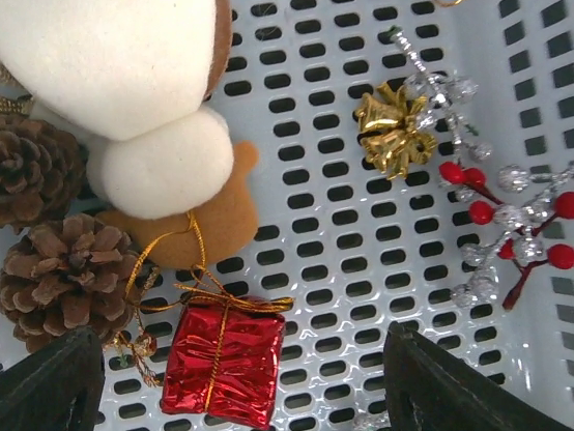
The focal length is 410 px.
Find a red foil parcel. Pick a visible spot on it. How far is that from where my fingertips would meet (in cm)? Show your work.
Where the fingertips would meet: at (246, 350), depth ≈ 9.6 cm
Red foil parcel: at (223, 364), depth ≈ 12.0 cm
Forward = object depth - fingertip depth = 12.0 - 9.6 = 2.4 cm
Right of the fingertips ≈ -0.7 cm
Down from the fingertips ≈ 1.3 cm
Total distance = sqrt(forward^2 + right^2 + down^2) = sqrt(2.4^2 + (-0.7)^2 + 1.3^2) = 2.8 cm
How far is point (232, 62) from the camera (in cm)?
16.1
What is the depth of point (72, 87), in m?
0.126
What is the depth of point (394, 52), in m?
0.162
